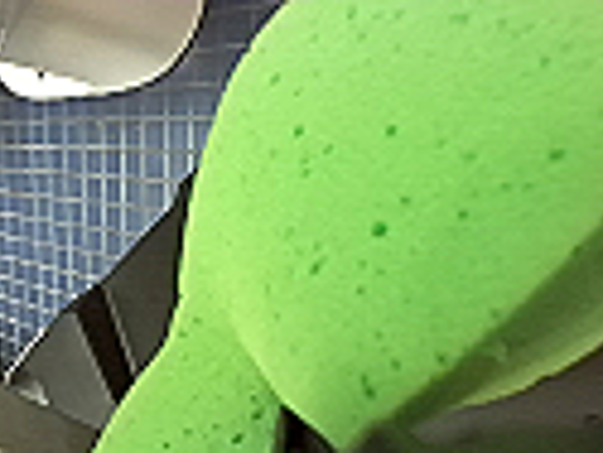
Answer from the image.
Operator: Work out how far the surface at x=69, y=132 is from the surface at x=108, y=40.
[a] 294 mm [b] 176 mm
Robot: a
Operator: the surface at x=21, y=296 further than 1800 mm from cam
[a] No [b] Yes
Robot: a
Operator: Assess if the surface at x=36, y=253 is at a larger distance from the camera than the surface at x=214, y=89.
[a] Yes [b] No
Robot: a
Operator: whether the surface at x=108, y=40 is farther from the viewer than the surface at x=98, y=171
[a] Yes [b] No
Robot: b
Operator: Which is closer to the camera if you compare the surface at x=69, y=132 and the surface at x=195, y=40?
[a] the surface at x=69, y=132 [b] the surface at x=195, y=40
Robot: b
